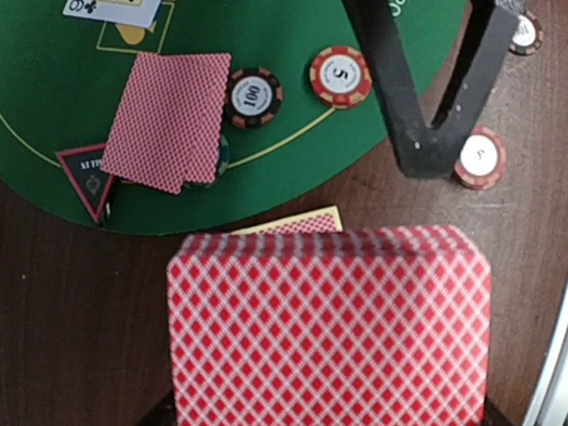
Query: distance camera the surface at (149, 132)
Report lengths in centimetres.
Result: 27.3
Query: Need to know the nearer one: the surface at (179, 207) or the surface at (423, 422).
Result: surface at (423, 422)
Query: closer one? the surface at (379, 312) / the surface at (123, 199)
Result: surface at (379, 312)
Query: How far is the surface at (553, 320) from where the picture was taken? Report lengths in centimetres.
Result: 26.3
Query: In this picture, how far from the camera is the surface at (43, 34)? Report lengths in centimetres.
Result: 29.2
Query: How far does the surface at (423, 422) sit from the surface at (379, 312)? Report lengths in centimetres.
Result: 2.6
